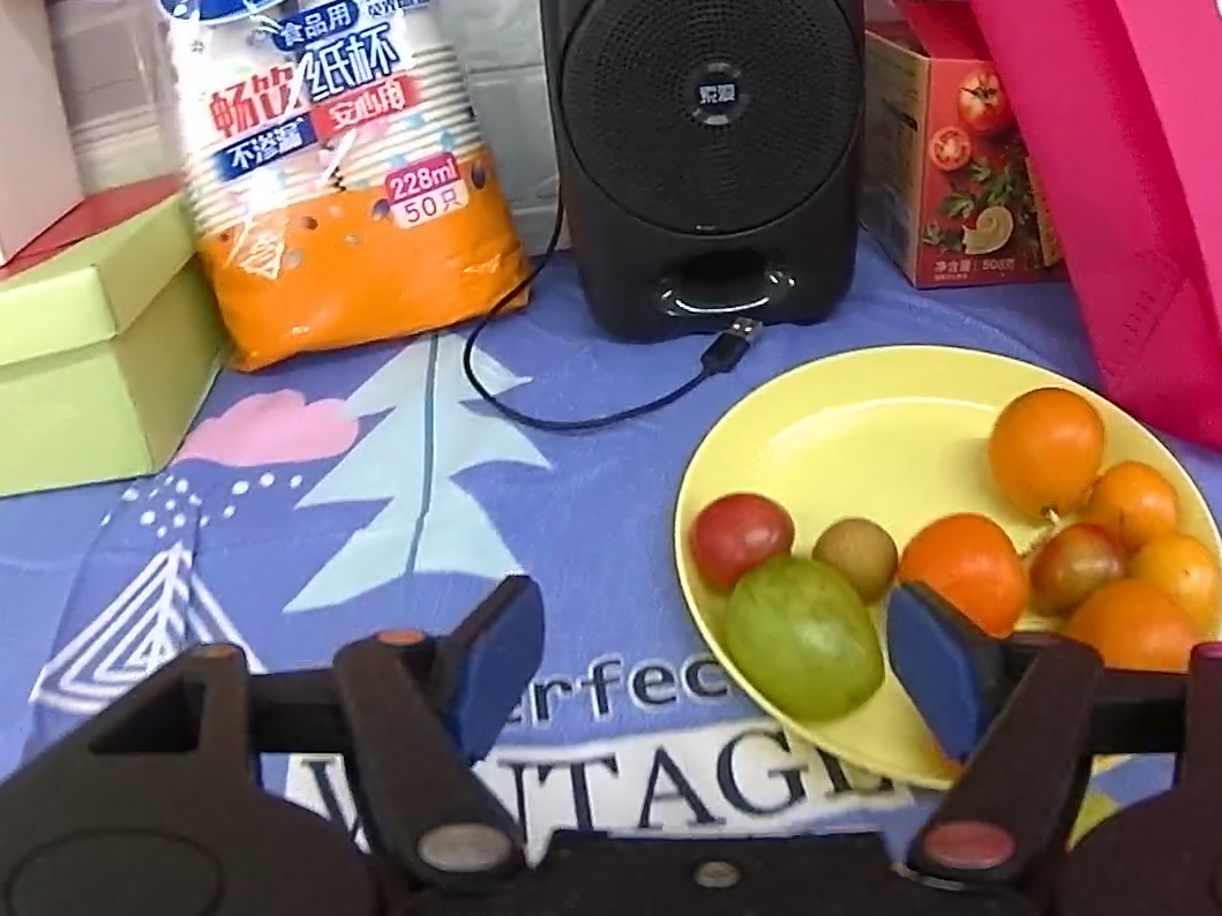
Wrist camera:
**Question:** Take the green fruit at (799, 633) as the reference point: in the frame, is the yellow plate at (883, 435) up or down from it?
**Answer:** up

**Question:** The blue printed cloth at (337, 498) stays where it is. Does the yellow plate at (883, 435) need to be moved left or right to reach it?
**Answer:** left

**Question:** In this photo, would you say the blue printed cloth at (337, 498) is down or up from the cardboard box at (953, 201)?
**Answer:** down

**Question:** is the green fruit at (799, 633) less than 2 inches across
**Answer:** yes

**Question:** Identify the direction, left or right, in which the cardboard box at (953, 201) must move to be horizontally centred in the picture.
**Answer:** left

